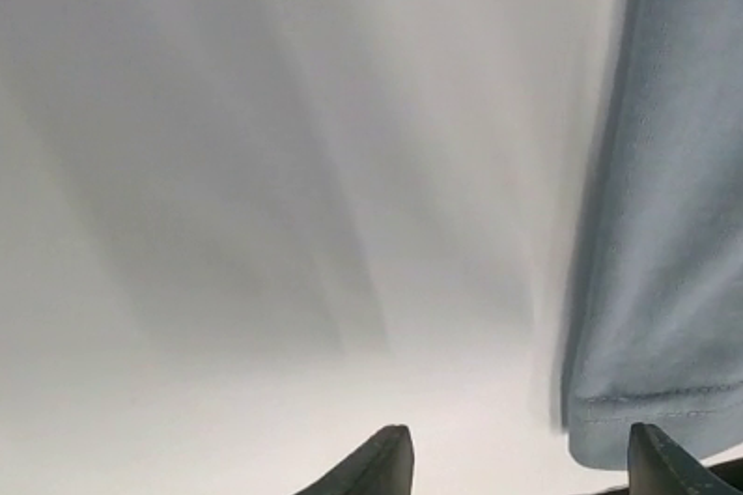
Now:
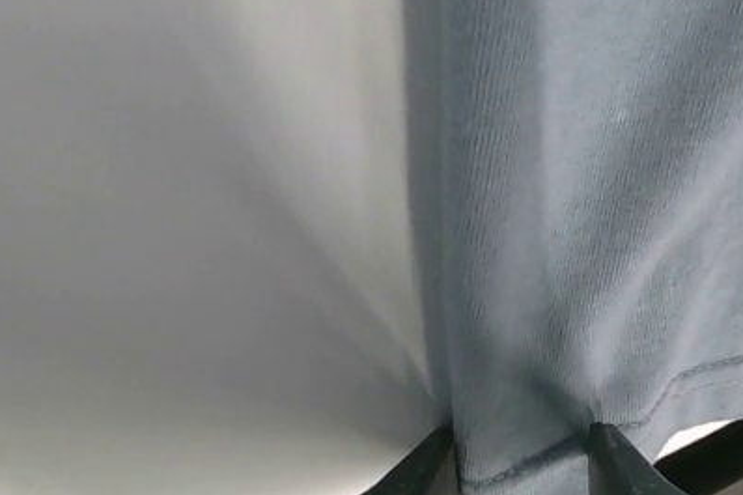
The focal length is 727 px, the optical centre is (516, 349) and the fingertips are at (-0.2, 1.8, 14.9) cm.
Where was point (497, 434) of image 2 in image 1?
[608, 360]
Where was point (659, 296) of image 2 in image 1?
out of view
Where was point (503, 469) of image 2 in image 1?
[606, 393]
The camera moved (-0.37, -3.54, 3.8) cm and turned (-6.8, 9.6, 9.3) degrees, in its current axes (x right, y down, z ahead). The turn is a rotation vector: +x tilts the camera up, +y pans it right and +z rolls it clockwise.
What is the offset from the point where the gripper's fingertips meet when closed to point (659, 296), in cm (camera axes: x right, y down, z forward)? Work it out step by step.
Match in image 1: out of view, so can't triangulate
Depth ≈ 15.1 cm
Right of the camera = (x - centre x) · depth / focal length = (659 - 516) · 15.1 / 727 = 3.0 cm
Down from the camera = (y - centre y) · depth / focal length = (296 - 349) · 15.1 / 727 = -1.1 cm
Offset = (right, down, depth) - fingertips = (3.0, -1.1, 15.1) - (-0.2, 1.8, 14.9) = (3.2, -2.9, 0.2) cm
Between the fingers? no
